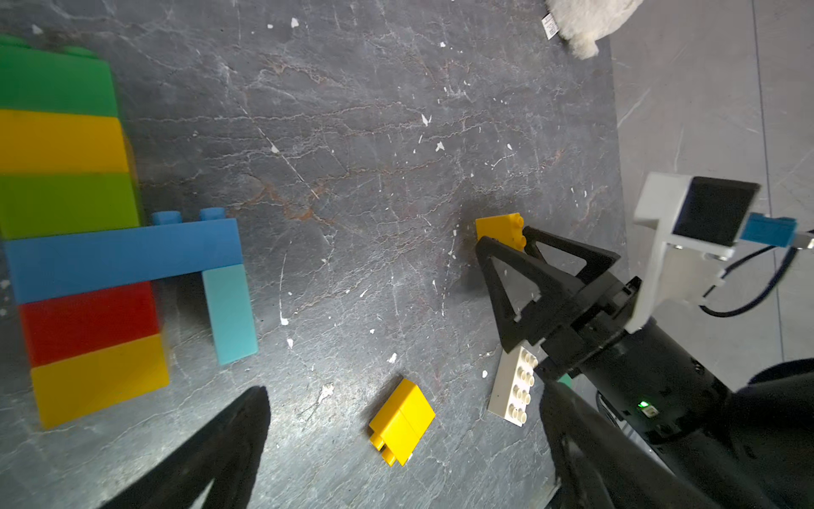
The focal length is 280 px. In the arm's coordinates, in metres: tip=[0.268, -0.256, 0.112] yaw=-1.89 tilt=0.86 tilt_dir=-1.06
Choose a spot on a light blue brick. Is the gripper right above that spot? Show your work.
Light blue brick: pixel (228, 312)
Going straight down, the gripper lands at: (305, 349)
Gap right in the image: about -0.045 m
Gap up in the image: about 0.026 m
Image right, in the arm's axes = (cos(yaw), sin(yaw)) = (cos(-1.89), sin(-1.89)) = (-0.314, -0.949)
Image up, in the arm's axes = (-sin(yaw), cos(yaw)) = (0.949, -0.314)
Move = gap right * image right + gap up * image up = -0.045 * (-0.314, -0.949) + 0.026 * (0.949, -0.314) = (0.039, 0.035) m
Goal = tip + move = (0.268, -0.256) + (0.039, 0.035) = (0.307, -0.221) m
Distance to move = sqrt(0.039^2 + 0.035^2) = 0.052 m
Lined up (within 0.02 m)? 0.052 >= 0.02, so no
